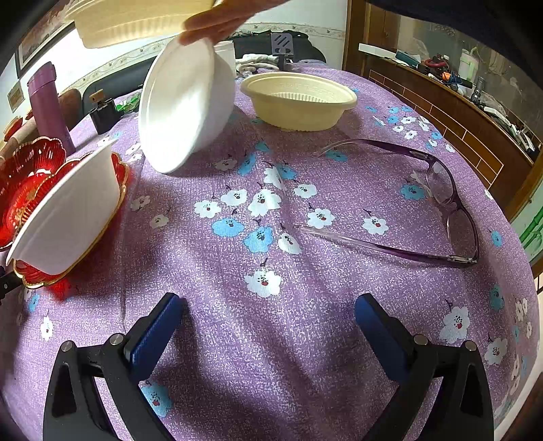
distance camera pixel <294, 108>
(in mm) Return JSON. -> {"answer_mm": 178}
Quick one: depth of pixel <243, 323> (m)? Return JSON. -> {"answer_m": 0.104}
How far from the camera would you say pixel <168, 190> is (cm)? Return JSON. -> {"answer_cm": 16.8}
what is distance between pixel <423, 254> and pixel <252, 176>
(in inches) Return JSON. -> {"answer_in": 5.7}
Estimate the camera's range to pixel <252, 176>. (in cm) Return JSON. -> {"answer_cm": 16.0}
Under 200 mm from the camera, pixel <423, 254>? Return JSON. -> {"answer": true}
